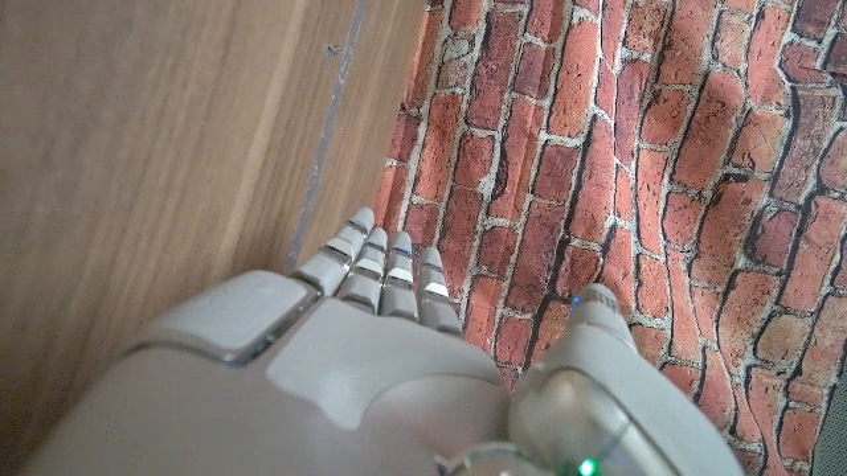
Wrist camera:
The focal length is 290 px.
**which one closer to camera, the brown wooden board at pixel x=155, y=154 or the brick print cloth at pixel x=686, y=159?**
The brown wooden board

